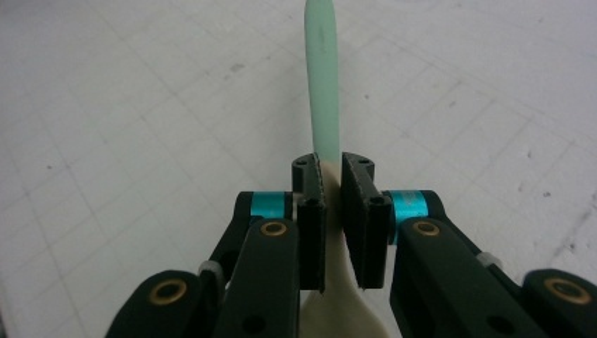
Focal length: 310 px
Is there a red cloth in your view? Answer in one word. No
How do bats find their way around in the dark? Many bats make high-pitched sounds and listen for the echoes.
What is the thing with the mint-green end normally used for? Stirring or scooping food
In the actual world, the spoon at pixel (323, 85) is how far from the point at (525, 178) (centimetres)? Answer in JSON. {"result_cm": 10.1}
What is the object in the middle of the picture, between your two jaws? A spoon-like kitchen utensil
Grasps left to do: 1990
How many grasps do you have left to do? 1990 grasps
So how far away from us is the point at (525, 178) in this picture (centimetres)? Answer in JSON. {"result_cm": 13.7}
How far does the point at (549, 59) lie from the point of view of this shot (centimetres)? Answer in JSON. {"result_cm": 16.8}
